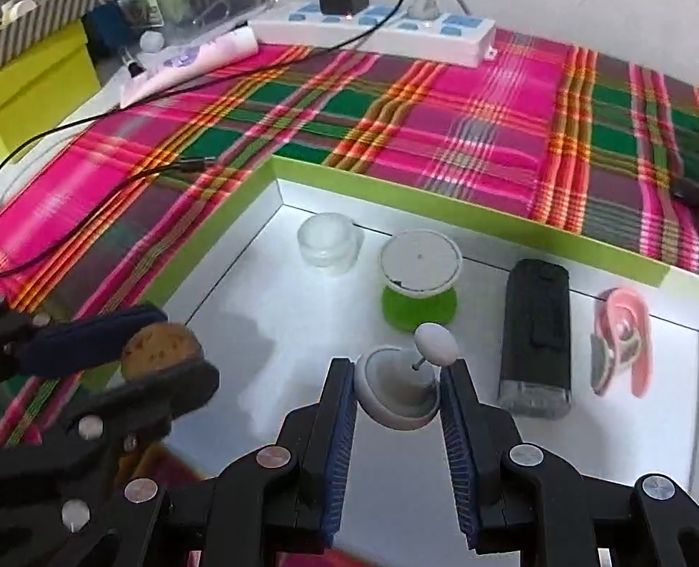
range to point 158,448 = 16.5cm
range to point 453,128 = 27.6cm
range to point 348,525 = 14.1cm
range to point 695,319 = 15.9cm
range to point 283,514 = 7.0cm
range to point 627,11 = 34.1cm
